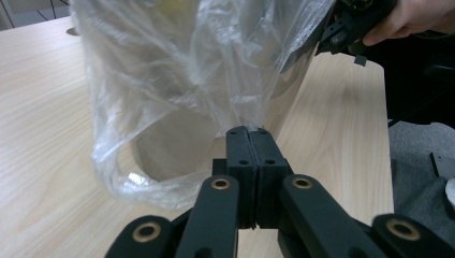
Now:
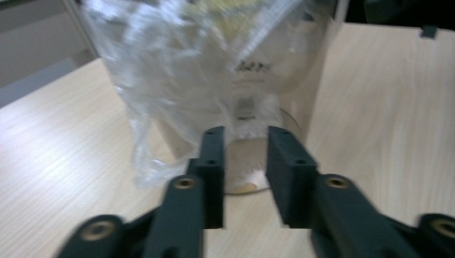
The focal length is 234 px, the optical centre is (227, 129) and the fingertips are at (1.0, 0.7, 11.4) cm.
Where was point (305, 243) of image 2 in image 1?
[272, 243]
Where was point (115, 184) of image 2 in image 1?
[46, 175]
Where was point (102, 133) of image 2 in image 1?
[28, 113]
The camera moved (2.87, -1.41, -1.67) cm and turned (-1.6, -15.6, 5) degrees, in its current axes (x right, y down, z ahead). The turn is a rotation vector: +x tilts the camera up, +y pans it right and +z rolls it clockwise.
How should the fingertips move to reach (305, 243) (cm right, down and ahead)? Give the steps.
Match in image 1: (272, 243)
Lens distortion: small
With the camera's turn undone = (272, 243) rotated by (1.6, 15.6, -5) degrees = (353, 239)
Parallax in x = 353 − 305 = 48 px
Pixels from centre = 353 − 227 = 126 px
Depth = (focal length × move right − pixels from centre × move ahead) ÷ parallax = (234 × 2.87 − 126 × (-1.67)) ÷ 48 = (671.58 − (-210.42)) ÷ 48 = 882 ÷ 48 = 18.4 cm
Right of the camera ≈ 6.2 cm
Down from the camera ≈ 9.1 cm
From the fingertips = (right, down, depth) − fingertips = (6.2, 9.1, 18.4) − (1.0, 0.7, 11.4) = (5.2, 8.4, 7.0) cm
Between the fingers? no
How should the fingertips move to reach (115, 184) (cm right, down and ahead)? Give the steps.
Match in image 1: (46, 175)
Lens distortion: small
With the camera's turn undone = (46, 175) rotated by (1.6, 15.6, -5) degrees = (136, 173)
Parallax in x = 136 − 115 = 21 px
Pixels from centre = 136 − 227 = -91 px
Depth = (focal length × move right − pixels from centre × move ahead) ÷ parallax = (234 × 2.87 − (-91) × (-1.67)) ÷ 21 = (671.58 − 151.97) ÷ 21 = 519.61 ÷ 21 = 24.7 cm
Right of the camera = (x − centre x) × depth ÷ focal length = (115 − 227) × 24.7 ÷ 234 = -11.8 cm
Down from the camera = (y − centre y) × depth ÷ focal length = (184 − 129) × 24.7 ÷ 234 = 5.8 cm
From the fingertips = (right, down, depth) − fingertips = (-11.8, 5.8, 24.7) − (1.0, 0.7, 11.4) = (-12.8, 5.1, 13.3) cm
Between the fingers? no
